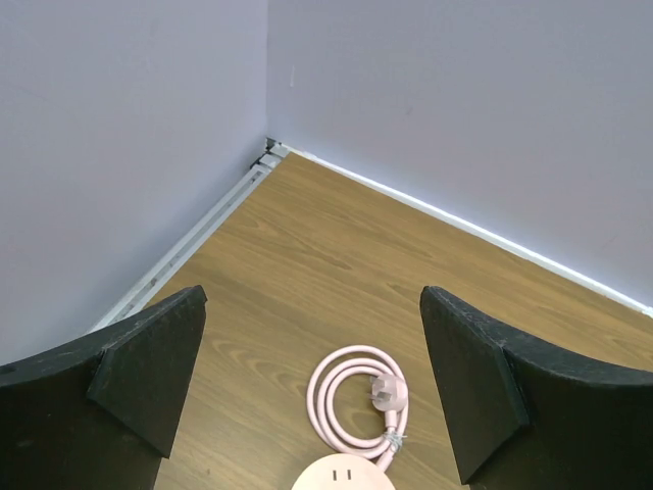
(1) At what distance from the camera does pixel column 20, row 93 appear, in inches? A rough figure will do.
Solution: Its depth is about 11 in.
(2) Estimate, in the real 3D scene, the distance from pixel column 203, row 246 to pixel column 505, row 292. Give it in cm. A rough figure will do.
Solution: 39 cm or so.
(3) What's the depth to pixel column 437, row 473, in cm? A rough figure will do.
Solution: Pixel column 437, row 473 sits about 38 cm away.
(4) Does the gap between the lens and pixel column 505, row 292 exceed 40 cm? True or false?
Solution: True.
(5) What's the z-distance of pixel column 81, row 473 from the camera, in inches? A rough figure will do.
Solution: Roughly 3 in from the viewpoint.
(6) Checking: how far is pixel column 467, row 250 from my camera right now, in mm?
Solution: Pixel column 467, row 250 sits about 556 mm away.
